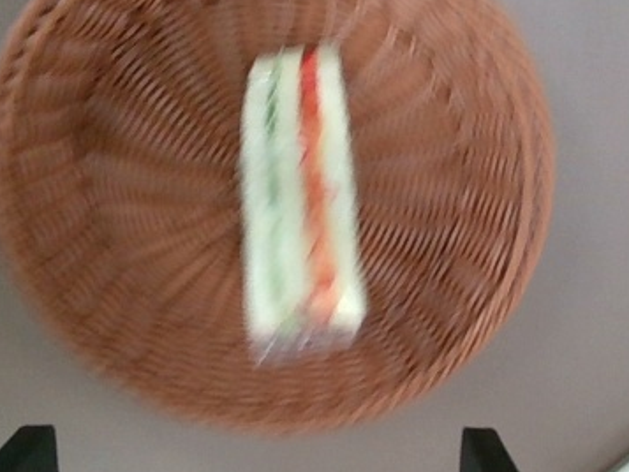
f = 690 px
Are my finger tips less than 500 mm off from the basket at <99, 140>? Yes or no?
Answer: Yes.
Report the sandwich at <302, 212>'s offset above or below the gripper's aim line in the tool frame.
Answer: 0.030 m up.
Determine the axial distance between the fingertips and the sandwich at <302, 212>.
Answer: Approx. 0.154 m.
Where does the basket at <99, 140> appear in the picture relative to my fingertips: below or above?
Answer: Above.
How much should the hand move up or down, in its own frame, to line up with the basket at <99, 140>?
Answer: 0.059 m up.
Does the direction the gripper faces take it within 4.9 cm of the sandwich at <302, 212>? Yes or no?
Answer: Yes.
